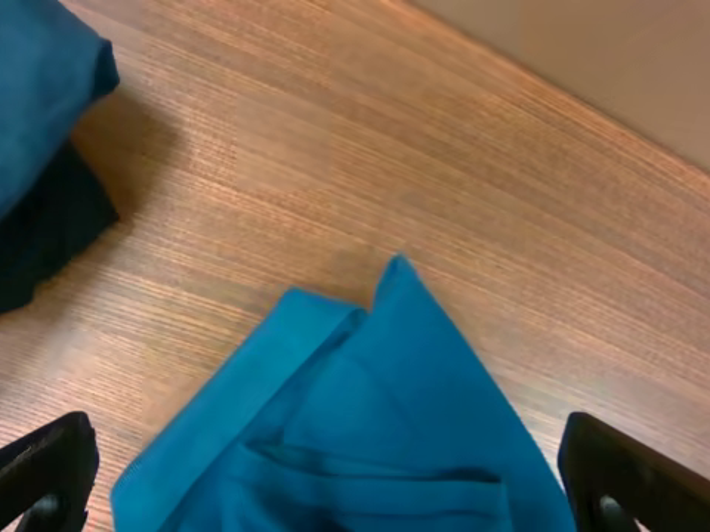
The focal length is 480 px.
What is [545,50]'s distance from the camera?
13.51 inches

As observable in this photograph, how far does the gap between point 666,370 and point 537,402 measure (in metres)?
0.115

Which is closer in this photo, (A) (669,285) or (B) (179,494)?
(B) (179,494)

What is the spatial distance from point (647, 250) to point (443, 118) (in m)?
0.190

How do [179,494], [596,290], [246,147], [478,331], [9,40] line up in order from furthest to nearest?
[596,290]
[478,331]
[246,147]
[179,494]
[9,40]

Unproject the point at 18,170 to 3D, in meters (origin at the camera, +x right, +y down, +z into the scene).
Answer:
(-0.134, -0.038, 0.183)

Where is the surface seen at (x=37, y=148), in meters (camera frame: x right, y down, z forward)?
(-0.128, -0.048, 0.187)

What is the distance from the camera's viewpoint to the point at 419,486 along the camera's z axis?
29.5cm

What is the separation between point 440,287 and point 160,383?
18.4cm

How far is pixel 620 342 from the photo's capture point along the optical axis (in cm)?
36.0

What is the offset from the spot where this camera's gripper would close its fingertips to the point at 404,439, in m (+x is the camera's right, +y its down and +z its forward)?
(0.036, 0.074, 0.204)

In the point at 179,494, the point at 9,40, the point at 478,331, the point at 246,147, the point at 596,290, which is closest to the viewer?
the point at 9,40

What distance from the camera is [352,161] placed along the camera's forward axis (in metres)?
0.316

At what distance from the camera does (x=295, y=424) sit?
283mm

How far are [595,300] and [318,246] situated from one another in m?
0.209

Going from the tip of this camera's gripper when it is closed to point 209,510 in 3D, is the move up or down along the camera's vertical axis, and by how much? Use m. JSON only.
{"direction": "down", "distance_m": 0.103}

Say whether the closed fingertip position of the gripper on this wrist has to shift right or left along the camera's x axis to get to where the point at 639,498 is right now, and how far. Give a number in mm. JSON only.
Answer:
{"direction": "right", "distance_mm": 49}

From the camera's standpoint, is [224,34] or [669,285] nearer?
[224,34]

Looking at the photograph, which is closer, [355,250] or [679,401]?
[355,250]

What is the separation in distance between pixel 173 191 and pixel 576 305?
286 millimetres

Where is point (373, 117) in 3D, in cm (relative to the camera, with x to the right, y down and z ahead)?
(1.2, -10.0, 32.3)

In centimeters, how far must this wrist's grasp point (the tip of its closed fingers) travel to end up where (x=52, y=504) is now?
5.0

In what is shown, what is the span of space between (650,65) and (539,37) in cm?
7.4

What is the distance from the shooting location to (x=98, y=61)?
204 mm

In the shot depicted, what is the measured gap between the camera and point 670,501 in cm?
6.8

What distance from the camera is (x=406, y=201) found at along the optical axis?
0.324 meters

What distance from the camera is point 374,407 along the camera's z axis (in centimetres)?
29.6
